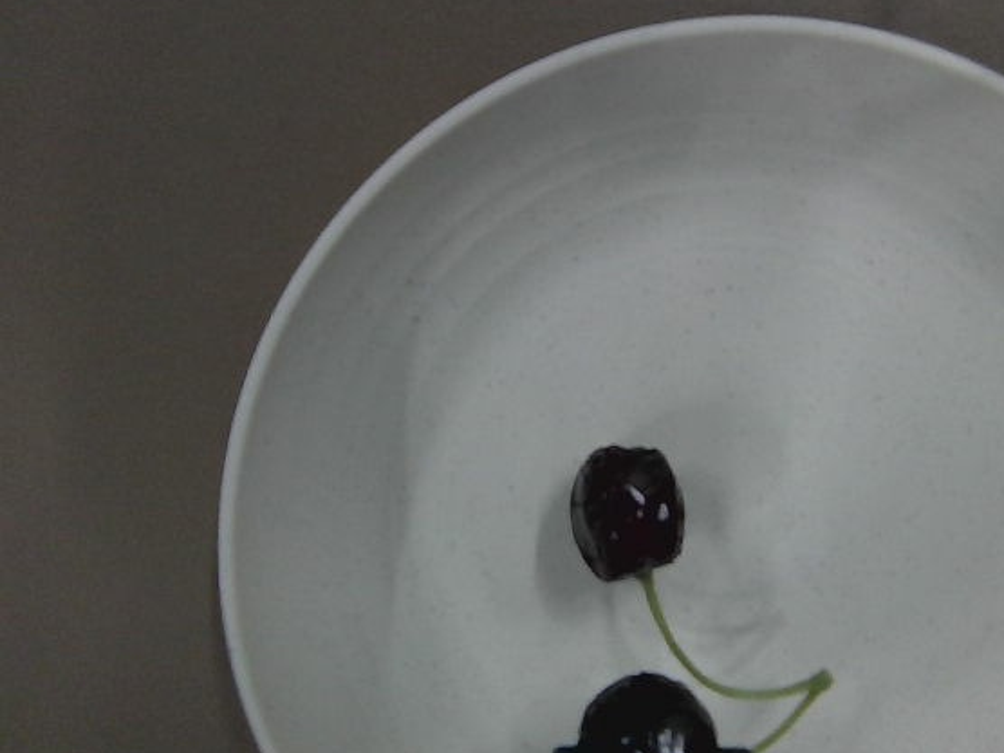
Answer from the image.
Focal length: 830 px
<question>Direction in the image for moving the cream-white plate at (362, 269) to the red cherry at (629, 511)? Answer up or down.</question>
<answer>down</answer>
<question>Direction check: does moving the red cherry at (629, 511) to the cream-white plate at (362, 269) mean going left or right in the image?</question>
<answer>left</answer>
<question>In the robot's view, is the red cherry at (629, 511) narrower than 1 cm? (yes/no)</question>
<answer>No.</answer>
